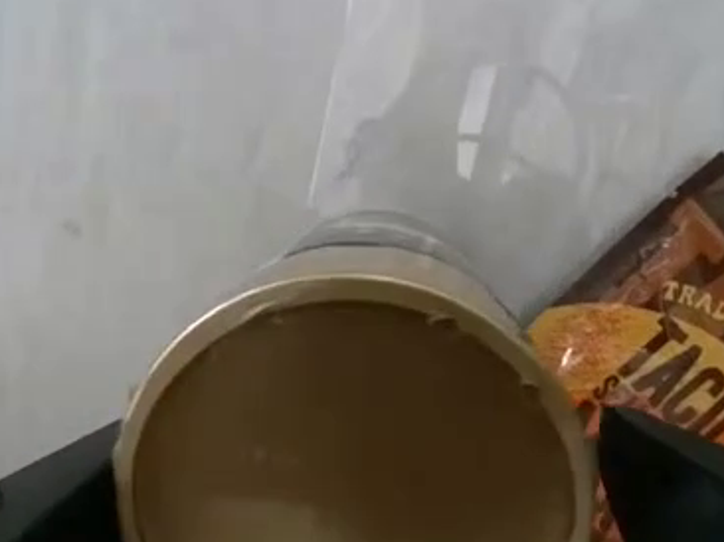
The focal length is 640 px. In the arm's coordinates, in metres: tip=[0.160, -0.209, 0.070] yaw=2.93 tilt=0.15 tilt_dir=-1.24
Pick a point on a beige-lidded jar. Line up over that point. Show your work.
Beige-lidded jar: pixel (351, 459)
Spot straight below the gripper: (393, 437)
Error right in the picture ≈ -0.006 m
Error up in the picture ≈ 0.008 m, ignoring height (the point only appears below the landing spot because of the viewpoint)
Picture right, in the arm's axes = (cos(yaw), sin(yaw)) = (cos(2.93), sin(2.93)) = (-0.978, 0.210)
Picture up, in the arm's axes = (-sin(yaw), cos(yaw)) = (-0.210, -0.978)
Move = error right × picture right + error up × picture up = -0.006 × (-0.978, 0.210) + 0.008 × (-0.210, -0.978) = (0.004, -0.009) m
New position = tip + move = (0.160, -0.209) + (0.004, -0.009) = (0.164, -0.218) m
Length of the move = √(0.004² + (-0.009)²) = 0.010 m
Already lined up (within 0.02 m)? 0.010 < 0.02, so yes
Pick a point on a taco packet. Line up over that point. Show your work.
Taco packet: pixel (687, 388)
Spot straight below the gripper: (393, 437)
Error right in the picture ≈ 0.079 m
Error up in the picture ≈ -0.013 m, ignoring height (the point only appears above the landing spot because of the viewpoint)
Picture right, in the arm's axes = (cos(yaw), sin(yaw)) = (cos(2.93), sin(2.93)) = (-0.978, 0.210)
Picture up, in the arm's axes = (-sin(yaw), cos(yaw)) = (-0.210, -0.978)
Move = error right × picture right + error up × picture up = 0.079 × (-0.978, 0.210) + (-0.013) × (-0.210, -0.978) = (-0.075, 0.029) m
New position = tip + move = (0.160, -0.209) + (-0.075, 0.029) = (0.085, -0.180) m
Length of the move = √((-0.075)² + 0.029²) = 0.080 m
Already lined up (within 0.02 m)? 0.080 ≥ 0.02, so no
